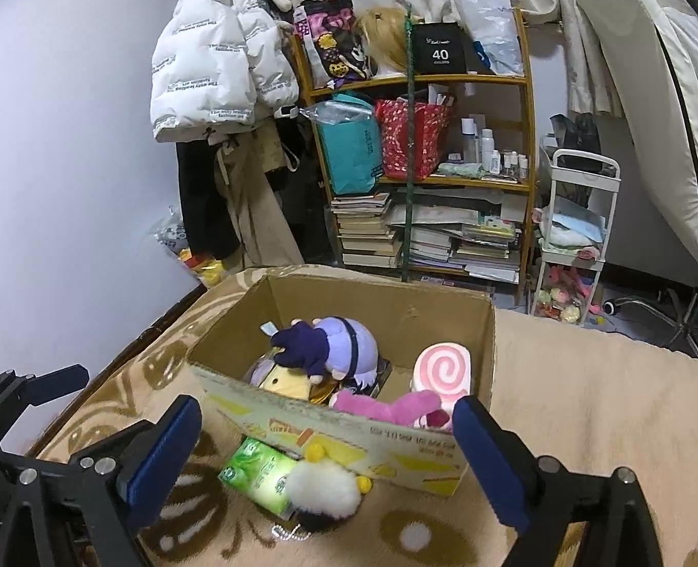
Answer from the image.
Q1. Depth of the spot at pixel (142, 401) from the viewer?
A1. Approx. 372 mm.

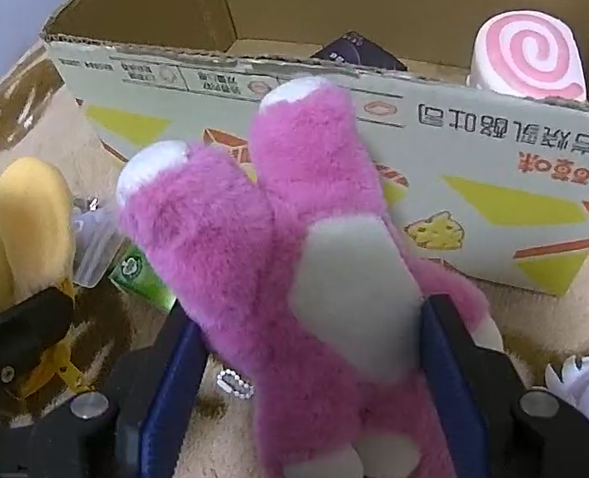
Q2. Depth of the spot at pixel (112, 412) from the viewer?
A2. Approx. 77 mm.

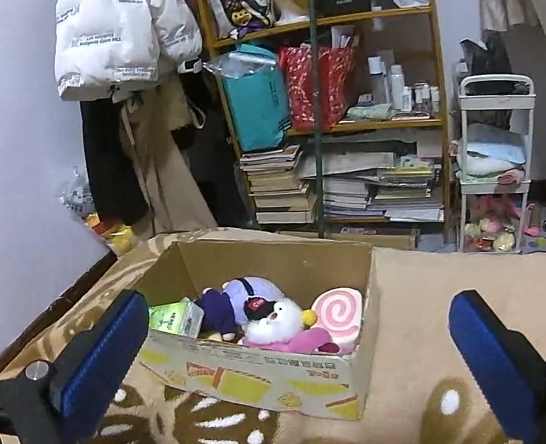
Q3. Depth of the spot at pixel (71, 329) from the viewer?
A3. Approx. 499 mm.

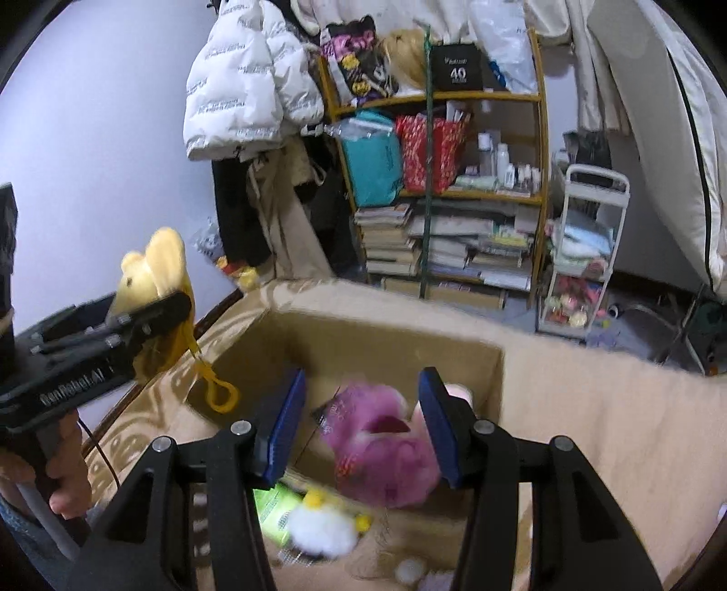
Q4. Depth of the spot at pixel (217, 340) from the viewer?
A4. Approx. 484 mm.

